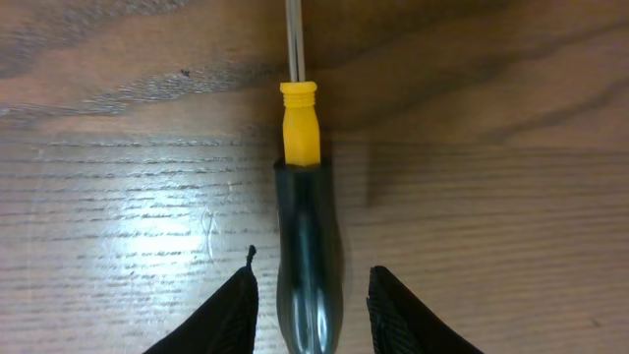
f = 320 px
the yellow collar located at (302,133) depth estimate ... 91 millimetres
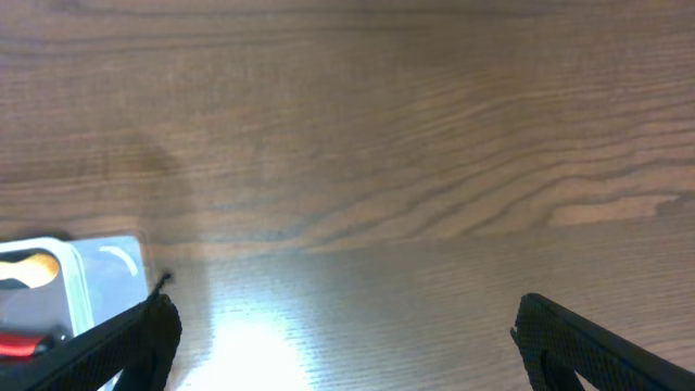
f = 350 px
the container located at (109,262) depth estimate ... 318 millimetres
